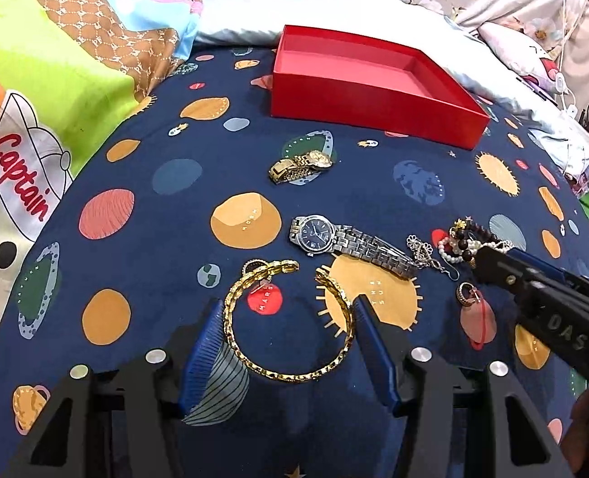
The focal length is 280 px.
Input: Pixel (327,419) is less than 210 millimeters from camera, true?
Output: yes
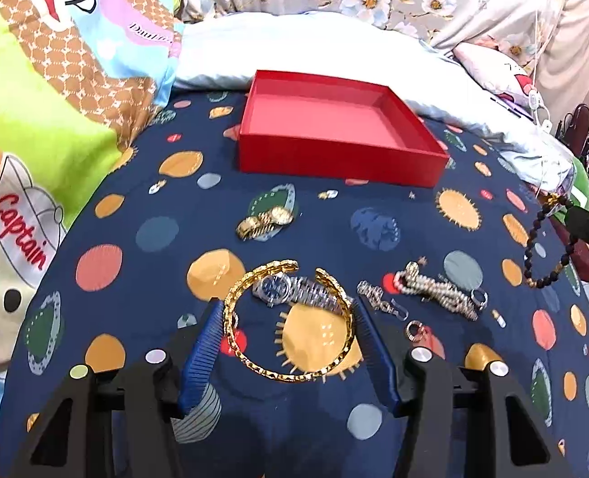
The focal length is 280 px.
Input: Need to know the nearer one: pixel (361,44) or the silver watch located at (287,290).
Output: silver watch located at (287,290)
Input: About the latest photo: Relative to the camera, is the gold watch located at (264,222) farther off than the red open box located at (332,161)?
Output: no
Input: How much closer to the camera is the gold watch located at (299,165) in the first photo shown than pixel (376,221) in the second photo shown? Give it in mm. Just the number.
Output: 63
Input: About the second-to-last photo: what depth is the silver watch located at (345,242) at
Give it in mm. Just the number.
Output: 173
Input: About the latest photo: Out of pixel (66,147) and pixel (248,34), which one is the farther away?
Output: pixel (248,34)
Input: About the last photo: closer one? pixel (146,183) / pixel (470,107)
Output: pixel (146,183)
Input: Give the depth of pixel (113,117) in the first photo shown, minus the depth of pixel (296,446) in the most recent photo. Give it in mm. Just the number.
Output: 96
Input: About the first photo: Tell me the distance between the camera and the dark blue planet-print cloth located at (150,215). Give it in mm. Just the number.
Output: 174
